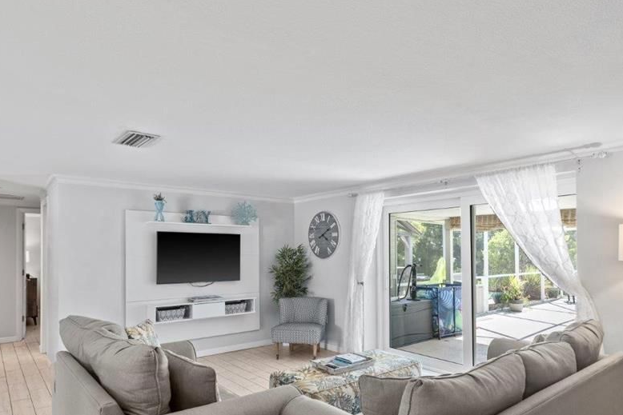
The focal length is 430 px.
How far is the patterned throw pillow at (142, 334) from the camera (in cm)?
315.6
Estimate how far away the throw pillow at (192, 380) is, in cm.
201.4
